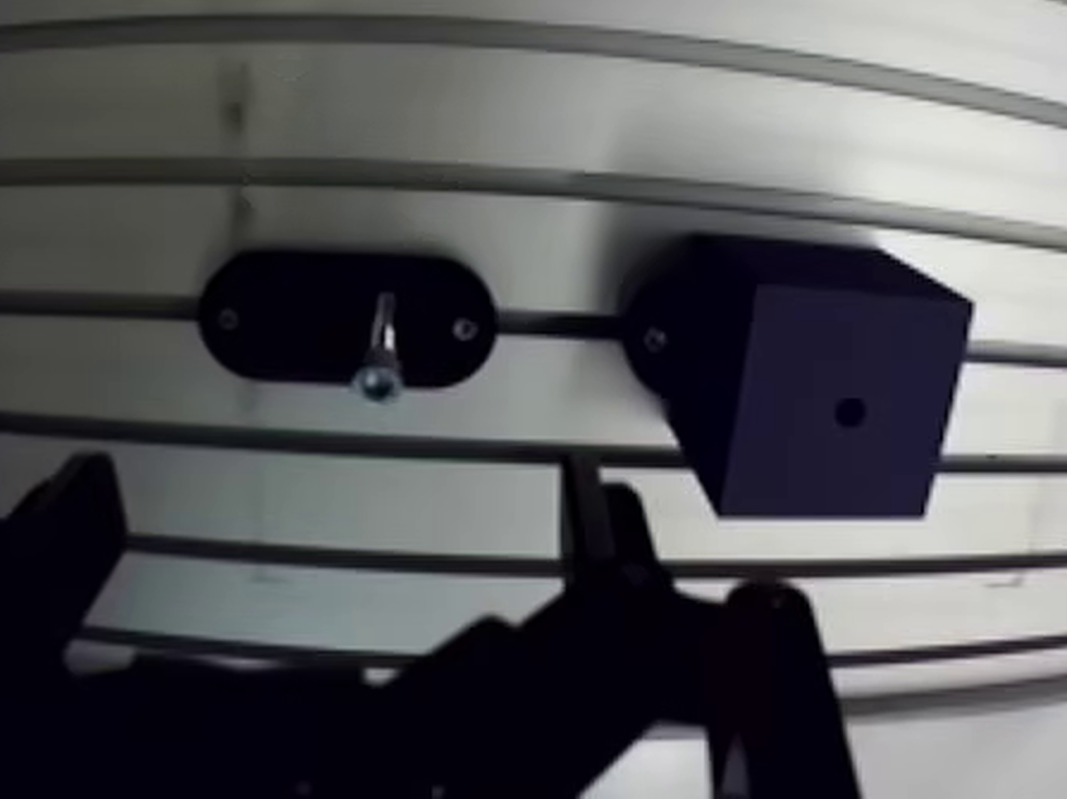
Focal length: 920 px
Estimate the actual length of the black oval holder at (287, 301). About 104 mm.
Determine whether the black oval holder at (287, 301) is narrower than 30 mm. No.
